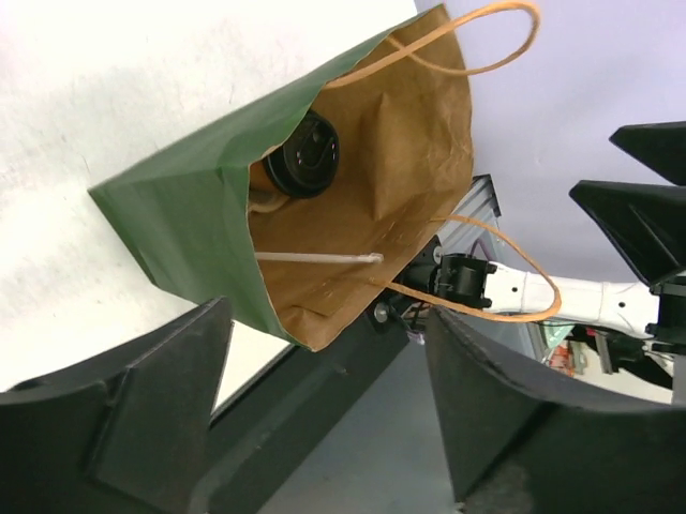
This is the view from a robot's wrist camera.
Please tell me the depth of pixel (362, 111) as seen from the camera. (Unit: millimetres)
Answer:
Roughly 404 mm
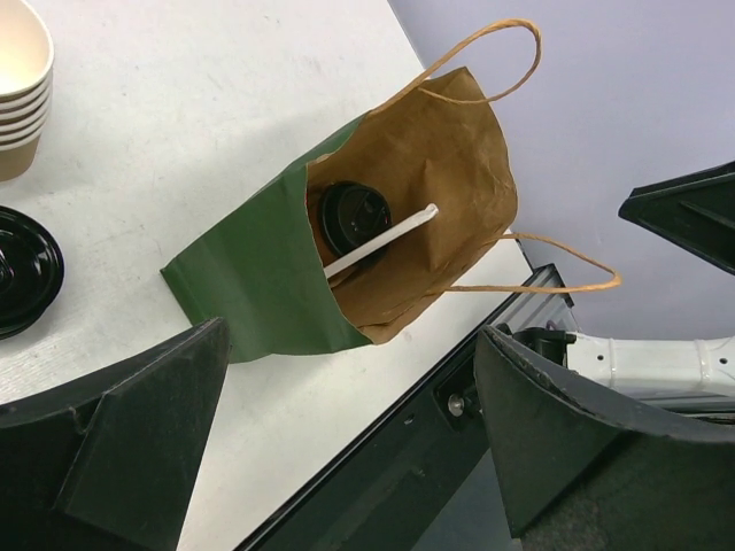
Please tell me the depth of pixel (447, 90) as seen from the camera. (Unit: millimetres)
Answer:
Roughly 374 mm
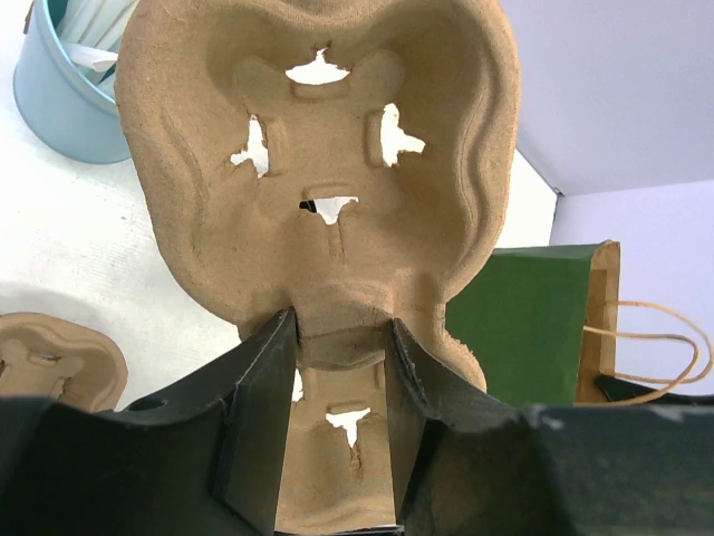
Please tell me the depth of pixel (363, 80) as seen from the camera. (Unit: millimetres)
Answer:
Roughly 140 mm
